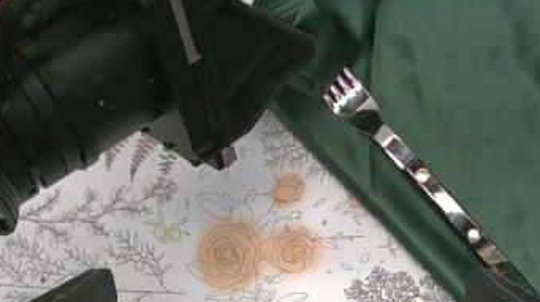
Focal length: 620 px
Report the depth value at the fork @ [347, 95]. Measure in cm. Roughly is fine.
40 cm or so.

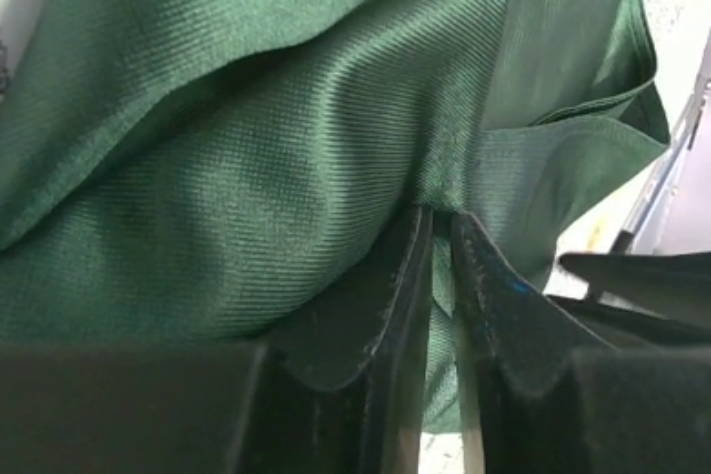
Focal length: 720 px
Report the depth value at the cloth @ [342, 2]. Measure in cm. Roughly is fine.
11 cm or so.

